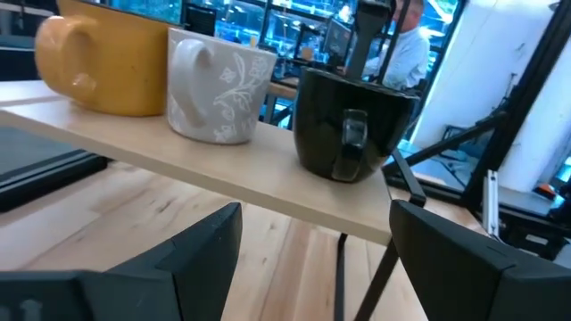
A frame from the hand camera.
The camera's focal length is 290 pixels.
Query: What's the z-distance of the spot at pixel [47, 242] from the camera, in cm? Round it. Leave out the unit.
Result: 30
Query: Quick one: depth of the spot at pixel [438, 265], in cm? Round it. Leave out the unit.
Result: 8
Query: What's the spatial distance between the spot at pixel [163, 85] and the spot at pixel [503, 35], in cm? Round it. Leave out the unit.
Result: 442
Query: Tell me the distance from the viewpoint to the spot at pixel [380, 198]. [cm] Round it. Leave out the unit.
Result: 26
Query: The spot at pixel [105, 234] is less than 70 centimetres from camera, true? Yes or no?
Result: yes
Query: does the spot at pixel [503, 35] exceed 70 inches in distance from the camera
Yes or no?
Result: yes
